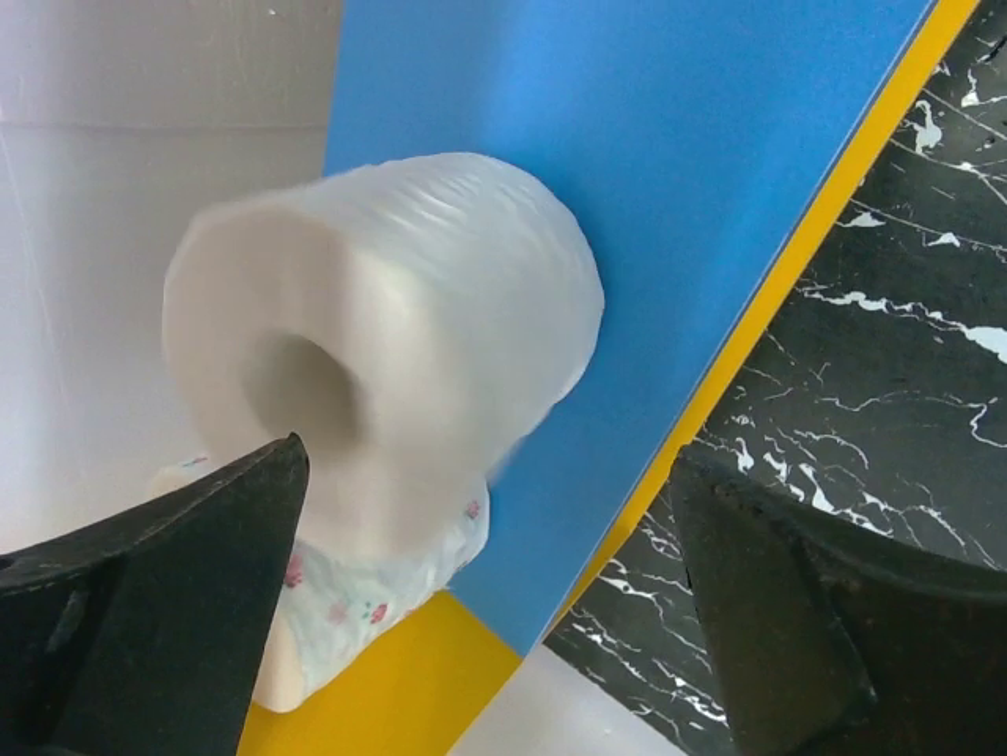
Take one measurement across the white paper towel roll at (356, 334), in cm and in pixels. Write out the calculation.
Actual size ~ 12.0 cm
Opposite edges: (256, 447), (507, 164)
Size in the image = sqrt((507 - 256)**2 + (447 - 164)**2) = 378 px
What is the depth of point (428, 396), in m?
0.156
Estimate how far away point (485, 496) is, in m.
0.293
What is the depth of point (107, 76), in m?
0.303
